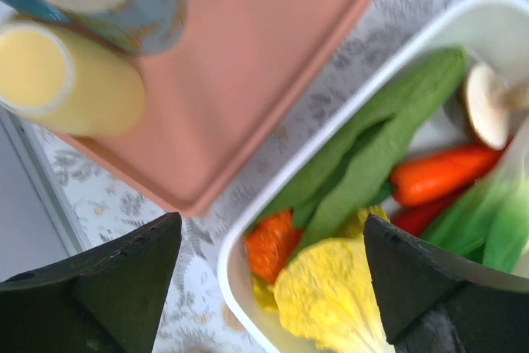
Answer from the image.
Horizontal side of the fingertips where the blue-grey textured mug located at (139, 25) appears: left
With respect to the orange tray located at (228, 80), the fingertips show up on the right side of the frame.
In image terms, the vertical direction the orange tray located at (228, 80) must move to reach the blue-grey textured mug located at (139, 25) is up.
